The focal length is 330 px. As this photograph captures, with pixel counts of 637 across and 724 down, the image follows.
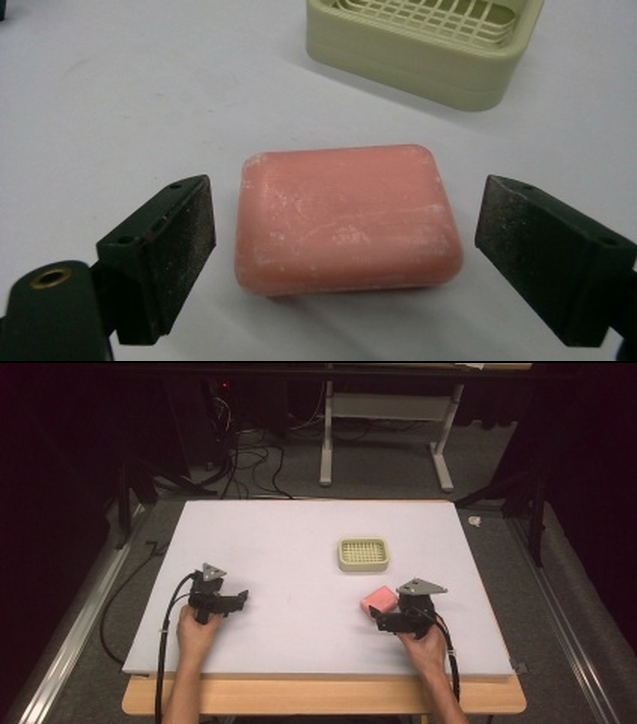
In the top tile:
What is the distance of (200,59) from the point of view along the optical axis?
0.692 feet

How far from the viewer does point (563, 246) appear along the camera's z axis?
0.069m

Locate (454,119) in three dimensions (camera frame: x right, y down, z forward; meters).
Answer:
(0.073, -0.033, 0.173)

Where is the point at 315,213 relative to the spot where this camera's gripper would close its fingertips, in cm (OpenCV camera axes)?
(-0.9, 0.3, 0.0)

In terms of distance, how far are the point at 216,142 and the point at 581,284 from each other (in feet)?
0.510

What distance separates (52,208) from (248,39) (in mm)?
151

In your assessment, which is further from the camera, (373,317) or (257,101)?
(257,101)

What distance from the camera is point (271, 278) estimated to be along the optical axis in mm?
106

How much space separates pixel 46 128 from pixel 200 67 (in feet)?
0.304

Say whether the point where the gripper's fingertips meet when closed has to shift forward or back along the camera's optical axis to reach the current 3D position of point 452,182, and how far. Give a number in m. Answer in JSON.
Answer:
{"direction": "forward", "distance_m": 0.039}

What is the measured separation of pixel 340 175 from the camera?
0.121 meters

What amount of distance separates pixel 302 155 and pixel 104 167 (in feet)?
0.357

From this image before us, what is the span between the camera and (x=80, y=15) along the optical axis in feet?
0.816

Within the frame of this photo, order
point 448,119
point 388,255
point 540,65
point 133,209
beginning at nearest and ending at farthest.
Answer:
point 388,255, point 133,209, point 448,119, point 540,65

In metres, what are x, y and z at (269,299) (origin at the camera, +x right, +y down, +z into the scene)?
(-0.018, 0.046, 0.125)

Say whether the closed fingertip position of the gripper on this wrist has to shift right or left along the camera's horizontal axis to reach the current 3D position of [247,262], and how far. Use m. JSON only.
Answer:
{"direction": "left", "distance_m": 0.032}

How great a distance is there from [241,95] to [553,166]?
0.167 m

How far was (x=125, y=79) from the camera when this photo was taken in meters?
0.203

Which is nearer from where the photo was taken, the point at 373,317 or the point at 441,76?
the point at 373,317

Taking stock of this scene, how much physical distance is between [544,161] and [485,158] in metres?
0.028

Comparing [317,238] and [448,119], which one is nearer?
[317,238]

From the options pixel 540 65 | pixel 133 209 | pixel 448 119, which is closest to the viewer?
pixel 133 209

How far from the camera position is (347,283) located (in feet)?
0.354

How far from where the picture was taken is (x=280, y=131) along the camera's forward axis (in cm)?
17.3

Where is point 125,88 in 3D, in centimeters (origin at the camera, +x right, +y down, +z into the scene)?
(-11.8, -5.7, 19.9)

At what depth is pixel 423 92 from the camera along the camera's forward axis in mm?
180

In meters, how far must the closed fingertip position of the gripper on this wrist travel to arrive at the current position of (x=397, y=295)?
0.043
